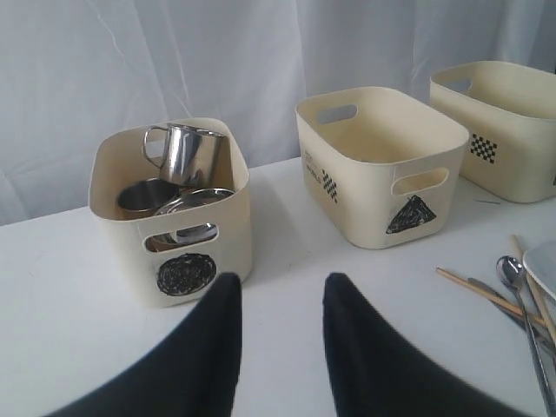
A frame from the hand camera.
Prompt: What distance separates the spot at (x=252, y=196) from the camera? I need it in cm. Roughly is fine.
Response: approximately 72cm

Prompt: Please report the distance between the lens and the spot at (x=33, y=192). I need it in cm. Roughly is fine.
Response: approximately 75cm

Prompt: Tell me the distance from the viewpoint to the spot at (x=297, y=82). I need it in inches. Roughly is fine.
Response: approximately 32in

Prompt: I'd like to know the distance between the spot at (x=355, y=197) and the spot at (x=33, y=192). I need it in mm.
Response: approximately 562mm

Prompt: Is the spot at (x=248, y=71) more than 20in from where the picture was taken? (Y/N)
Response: Y

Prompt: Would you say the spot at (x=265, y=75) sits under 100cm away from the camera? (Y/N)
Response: Y

